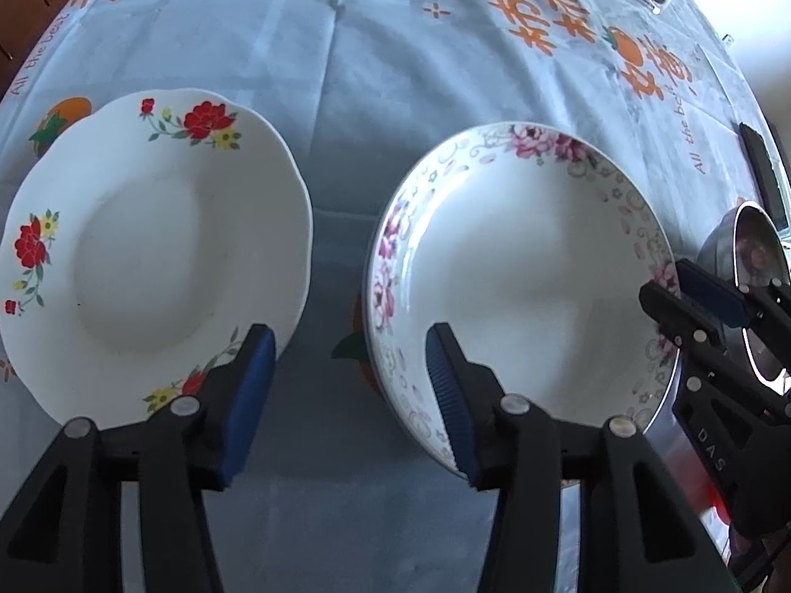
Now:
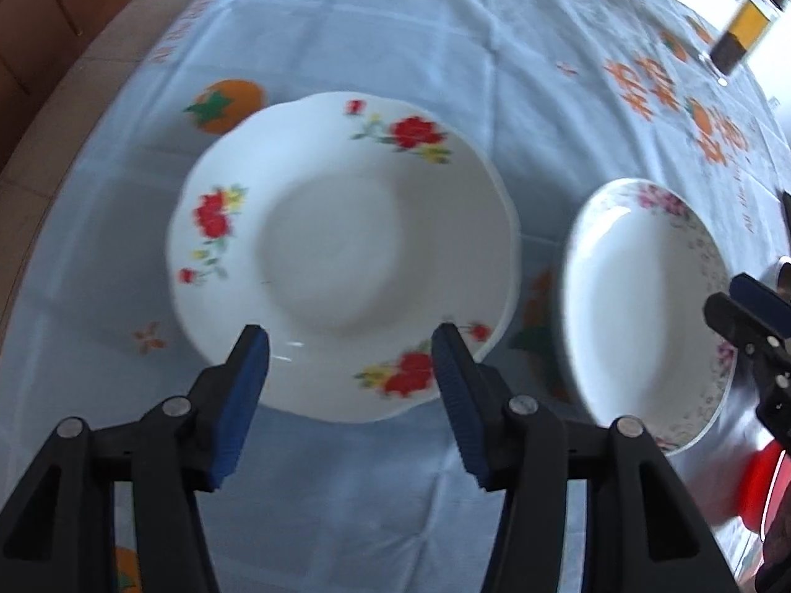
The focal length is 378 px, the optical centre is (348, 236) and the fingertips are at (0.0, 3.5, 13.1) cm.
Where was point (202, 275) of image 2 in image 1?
[23, 304]
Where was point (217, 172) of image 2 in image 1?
[32, 200]
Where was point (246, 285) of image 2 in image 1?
[60, 309]
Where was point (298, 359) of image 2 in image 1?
[103, 381]
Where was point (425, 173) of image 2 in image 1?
[220, 162]
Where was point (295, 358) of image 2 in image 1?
[100, 381]
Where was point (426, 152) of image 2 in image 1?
[218, 139]
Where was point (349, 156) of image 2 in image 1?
[149, 159]
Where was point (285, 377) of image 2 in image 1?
[87, 400]
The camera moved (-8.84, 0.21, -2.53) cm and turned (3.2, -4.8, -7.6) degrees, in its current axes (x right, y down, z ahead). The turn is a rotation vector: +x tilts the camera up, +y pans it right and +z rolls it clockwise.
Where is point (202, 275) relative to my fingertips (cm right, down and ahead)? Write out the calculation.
Match in image 1: (23, 304)
Lens distortion: too large to triangulate
Estimated depth ≈ 17.9 cm
Right of the camera ≈ -7.3 cm
Down from the camera ≈ 1.9 cm
From the fingertips = (right, down, depth) - fingertips = (-7.3, 1.9, 17.9) - (0.0, 3.5, 13.1) = (-7.3, -1.6, 4.8) cm
Between the fingers? no
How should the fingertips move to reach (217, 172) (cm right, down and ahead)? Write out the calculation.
Match in image 1: (32, 200)
Lens distortion: too large to triangulate
Estimated depth ≈ 19.8 cm
Right of the camera ≈ -7.2 cm
Down from the camera ≈ -3.6 cm
From the fingertips = (right, down, depth) - fingertips = (-7.2, -3.6, 19.8) - (0.0, 3.5, 13.1) = (-7.2, -7.1, 6.7) cm
Between the fingers? no
